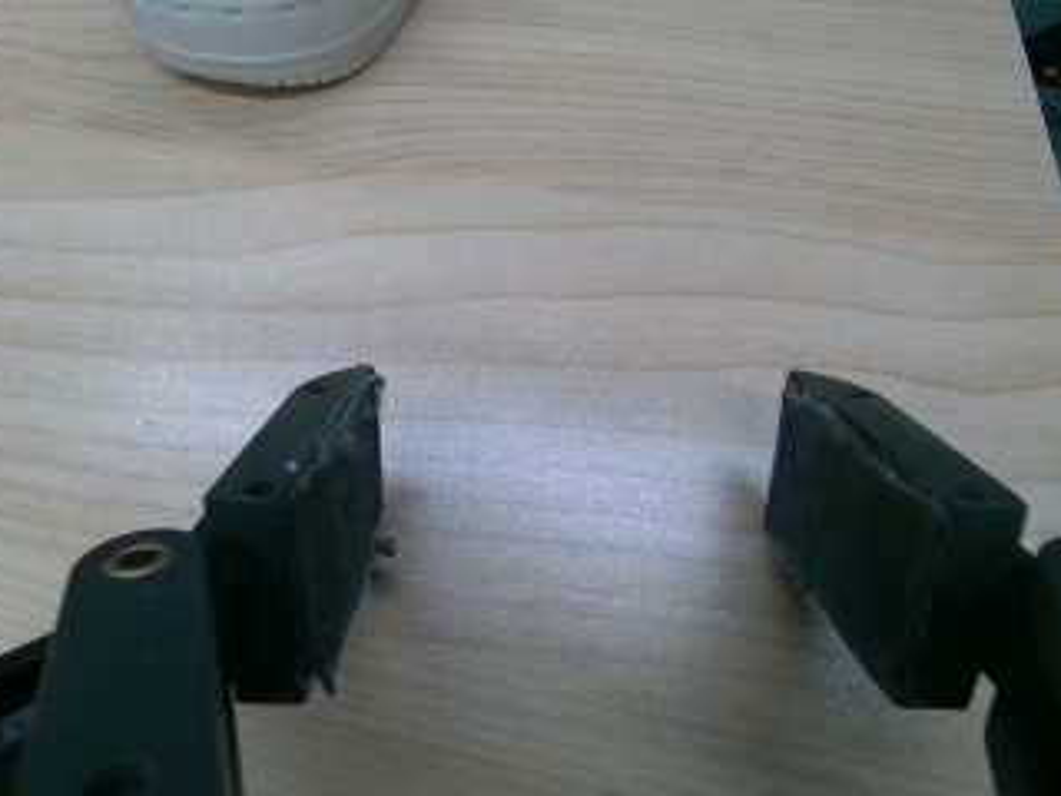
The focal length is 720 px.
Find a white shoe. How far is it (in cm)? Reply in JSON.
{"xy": [260, 41], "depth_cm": 13.8}
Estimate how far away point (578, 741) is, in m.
0.09
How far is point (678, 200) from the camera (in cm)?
13.7
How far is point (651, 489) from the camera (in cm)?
10.9
